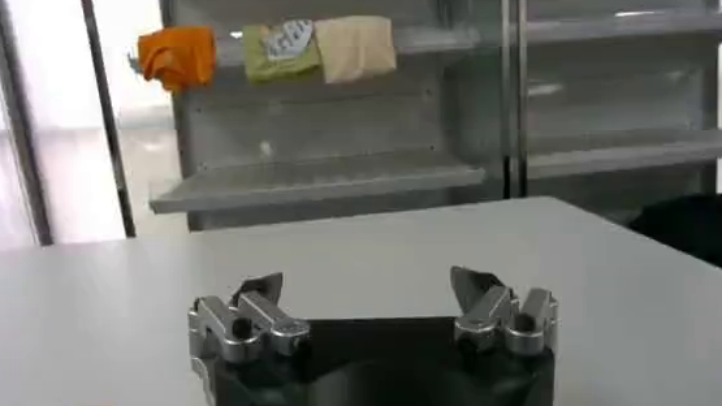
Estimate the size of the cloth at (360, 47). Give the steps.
Real span ≈ 18.6 cm
Endpoints: (320, 53), (392, 43)
Span in pixels = √((392 − 320)² + (53 − 43)²) = 73 px
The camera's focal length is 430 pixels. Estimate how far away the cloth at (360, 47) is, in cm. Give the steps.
Depth = focal length × real span / span in pixels = 430 × 18.6 / 73 = 109.6 cm
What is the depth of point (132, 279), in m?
0.462
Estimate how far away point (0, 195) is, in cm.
173.6
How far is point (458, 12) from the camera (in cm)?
133.9
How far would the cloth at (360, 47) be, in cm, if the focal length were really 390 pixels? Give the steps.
Depth = focal length × real span / span in pixels = 390 × 18.6 / 73 = 99.4 cm
